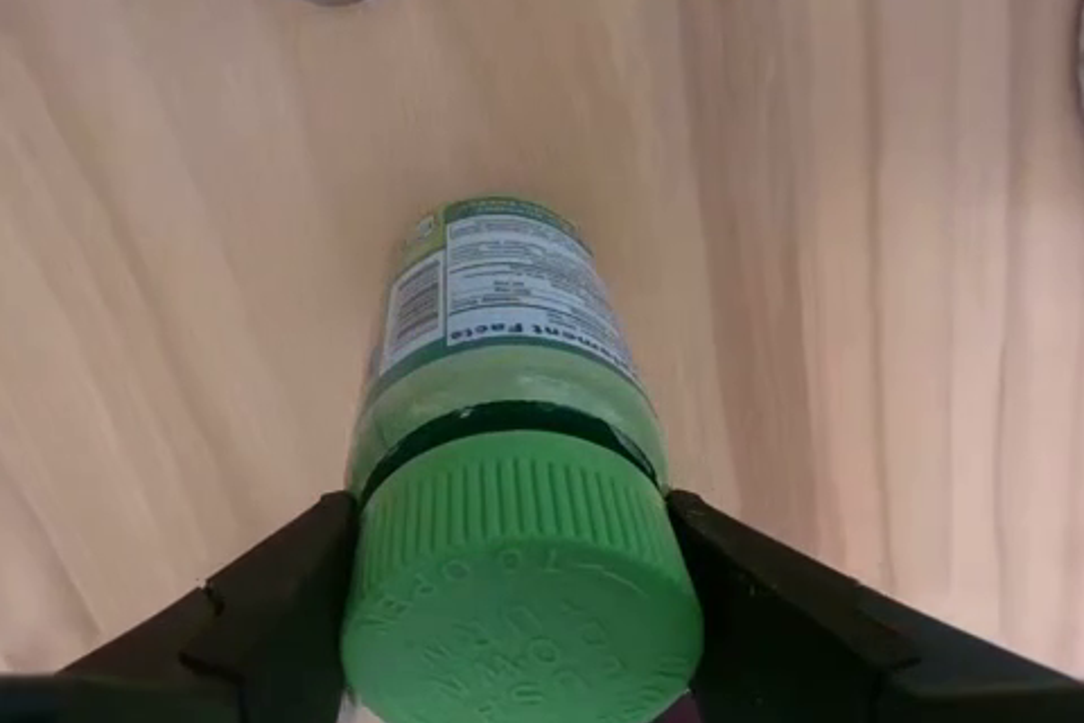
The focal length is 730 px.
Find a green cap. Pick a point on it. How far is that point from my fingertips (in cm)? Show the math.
Where the fingertips would meet: pixel (519, 523), depth ≈ 10.9 cm
Green cap: pixel (525, 631), depth ≈ 8.4 cm
Forward = object depth − fingertip depth = 8.4 − 10.9 = -2.5 cm
Right of the fingertips ≈ -0.2 cm
Down from the fingertips ≈ 0.8 cm
Total distance = √(forward² + right² + down²) = √((-2.5)² + (-0.2)² + 0.8²) = 2.6 cm
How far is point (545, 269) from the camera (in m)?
0.129
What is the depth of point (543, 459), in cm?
8.7
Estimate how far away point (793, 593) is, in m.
0.073
